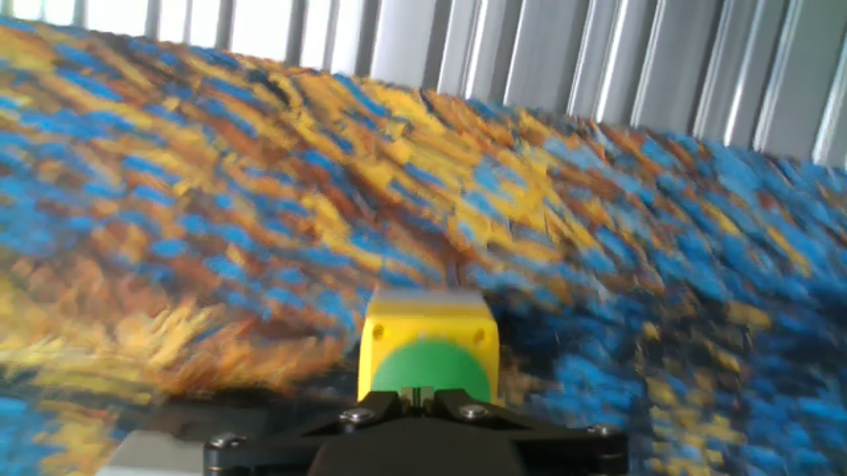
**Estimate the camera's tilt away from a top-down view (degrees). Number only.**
10

